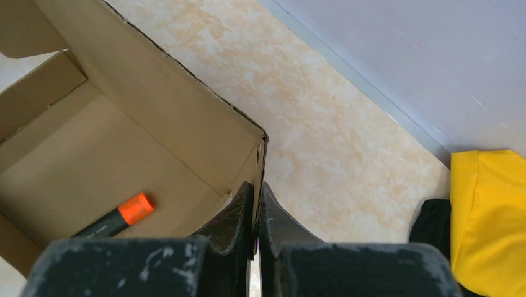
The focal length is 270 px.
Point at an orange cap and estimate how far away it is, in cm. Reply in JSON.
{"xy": [136, 208], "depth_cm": 32.6}
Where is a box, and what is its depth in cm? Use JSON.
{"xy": [119, 129], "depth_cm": 36.1}
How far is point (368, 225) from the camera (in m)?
0.378
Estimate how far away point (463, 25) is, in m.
0.267
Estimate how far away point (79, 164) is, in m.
0.347
